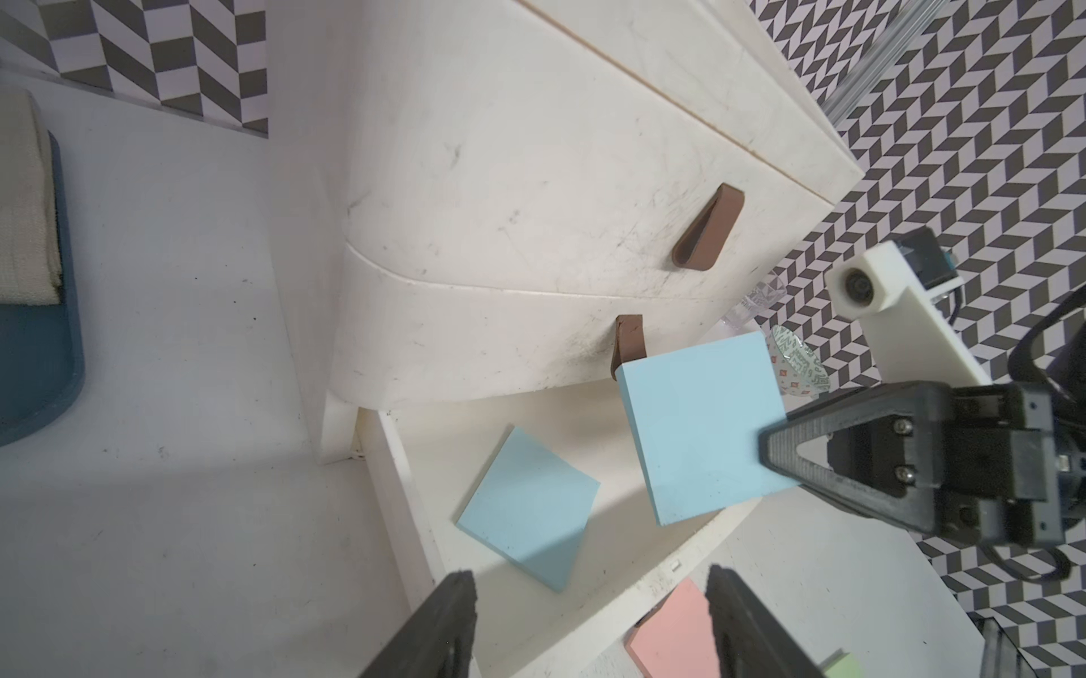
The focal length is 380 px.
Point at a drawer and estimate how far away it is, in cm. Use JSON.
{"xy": [431, 446], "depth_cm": 25.7}
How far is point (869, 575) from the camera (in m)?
0.45
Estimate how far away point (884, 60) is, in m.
0.62
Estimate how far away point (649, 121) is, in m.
0.12
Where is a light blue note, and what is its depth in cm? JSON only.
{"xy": [699, 394], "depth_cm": 20.2}
